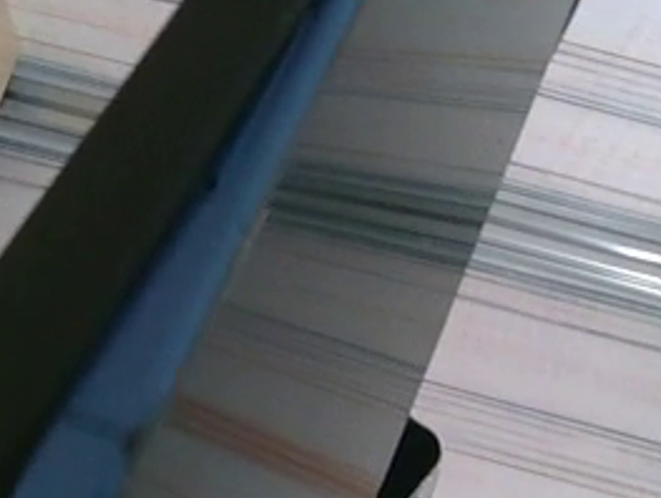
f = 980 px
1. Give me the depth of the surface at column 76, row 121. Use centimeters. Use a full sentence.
The depth at the surface at column 76, row 121 is 79.1 cm.
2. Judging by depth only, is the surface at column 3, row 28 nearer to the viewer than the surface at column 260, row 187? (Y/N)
N.
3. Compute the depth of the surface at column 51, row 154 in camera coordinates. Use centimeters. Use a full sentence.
Seen from the camera, the surface at column 51, row 154 lies at a depth of 78.5 cm.
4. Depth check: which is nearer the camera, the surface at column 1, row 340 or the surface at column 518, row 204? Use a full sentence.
In the depth comparison of the surface at column 1, row 340 and the surface at column 518, row 204, the closer one is the surface at column 1, row 340.
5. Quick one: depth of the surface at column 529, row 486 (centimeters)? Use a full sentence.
The distance from the camera to the surface at column 529, row 486 is 73.6 cm.
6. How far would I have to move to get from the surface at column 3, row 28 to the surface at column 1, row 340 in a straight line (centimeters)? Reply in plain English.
Straight-line distance, the surface at column 3, row 28 to the surface at column 1, row 340: 70.2 cm.
